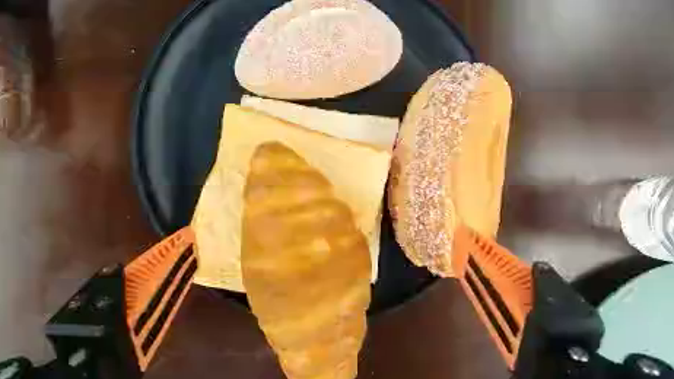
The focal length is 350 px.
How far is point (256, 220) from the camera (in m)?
0.176
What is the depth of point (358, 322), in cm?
17.6
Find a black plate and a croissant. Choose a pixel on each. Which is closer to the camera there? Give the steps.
Black plate: pixel (181, 67), depth: about 24.2 cm
Croissant: pixel (308, 292), depth: about 16.5 cm
Comparison: 16.5 < 24.2
Closer to the camera: croissant
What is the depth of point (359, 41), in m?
0.216
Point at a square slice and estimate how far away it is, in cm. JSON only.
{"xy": [216, 190], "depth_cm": 20.7}
